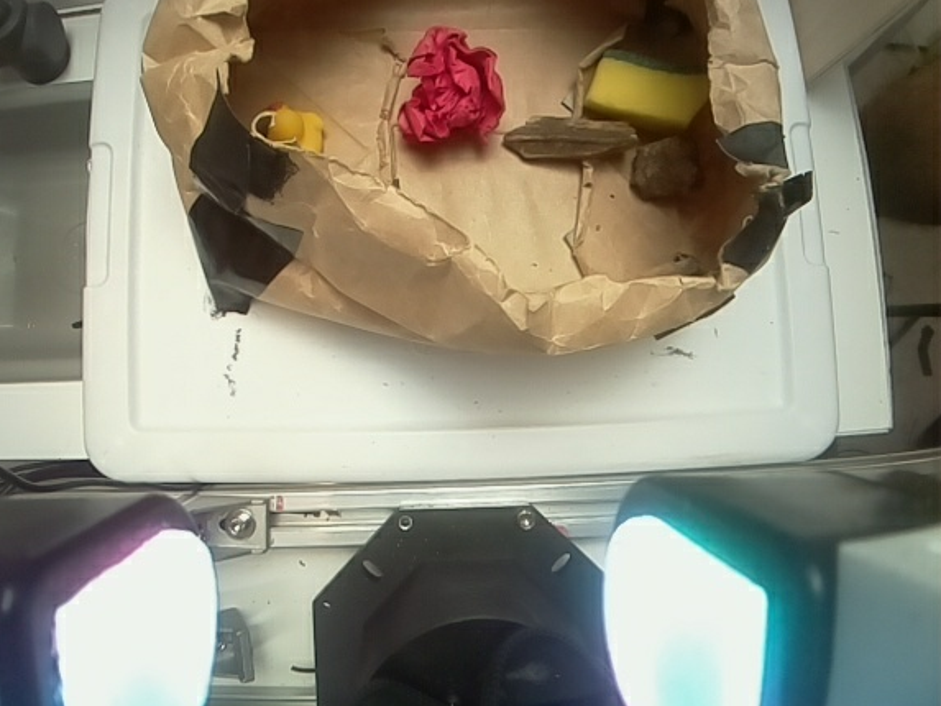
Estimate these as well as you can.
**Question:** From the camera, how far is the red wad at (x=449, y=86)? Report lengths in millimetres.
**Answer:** 268 mm

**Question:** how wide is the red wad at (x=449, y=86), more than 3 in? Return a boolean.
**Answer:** False

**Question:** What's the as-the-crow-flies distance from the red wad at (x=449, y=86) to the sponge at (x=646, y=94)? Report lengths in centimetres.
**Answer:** 10.0 cm

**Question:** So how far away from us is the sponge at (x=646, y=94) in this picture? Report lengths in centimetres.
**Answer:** 26.6 cm

